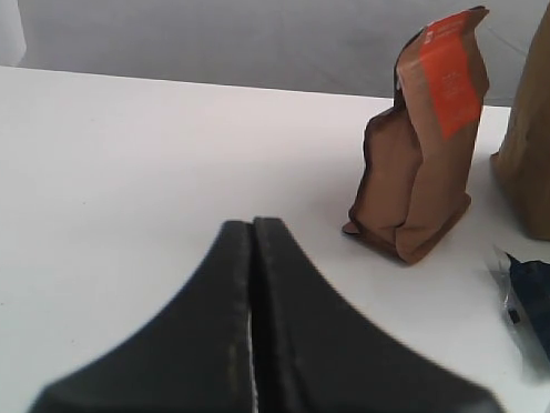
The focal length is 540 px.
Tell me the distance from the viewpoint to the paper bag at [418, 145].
0.365 metres.
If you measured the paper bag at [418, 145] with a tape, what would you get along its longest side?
I make the paper bag at [418, 145] about 0.172 metres.
